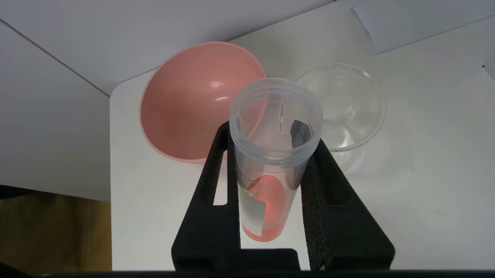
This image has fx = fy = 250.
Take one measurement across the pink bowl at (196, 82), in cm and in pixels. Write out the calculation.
True size ≈ 14.9 cm
Opposite edges: (155, 150), (232, 44)
Size in the image = √((232 - 155)² + (150 - 44)²) = 131 px
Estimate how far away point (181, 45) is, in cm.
38.0
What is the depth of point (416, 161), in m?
0.268
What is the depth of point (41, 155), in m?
0.535
